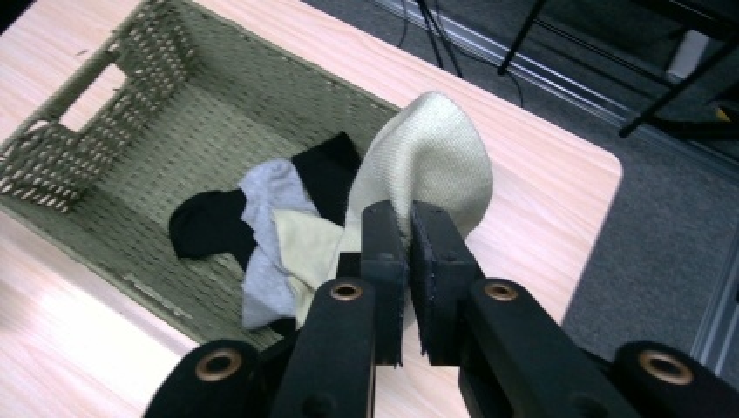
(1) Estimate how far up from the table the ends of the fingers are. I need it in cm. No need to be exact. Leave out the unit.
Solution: 32
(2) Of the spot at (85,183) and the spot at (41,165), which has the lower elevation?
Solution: spot at (85,183)
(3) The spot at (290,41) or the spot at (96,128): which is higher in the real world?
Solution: spot at (96,128)
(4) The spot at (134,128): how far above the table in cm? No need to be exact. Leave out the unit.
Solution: 2
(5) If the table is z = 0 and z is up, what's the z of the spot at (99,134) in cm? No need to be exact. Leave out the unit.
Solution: 5
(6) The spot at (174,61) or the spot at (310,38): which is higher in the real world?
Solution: spot at (174,61)
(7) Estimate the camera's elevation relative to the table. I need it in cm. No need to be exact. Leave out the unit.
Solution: 43
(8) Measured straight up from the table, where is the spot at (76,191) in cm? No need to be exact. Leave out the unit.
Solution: 2
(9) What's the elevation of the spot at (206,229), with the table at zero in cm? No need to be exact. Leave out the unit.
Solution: 2
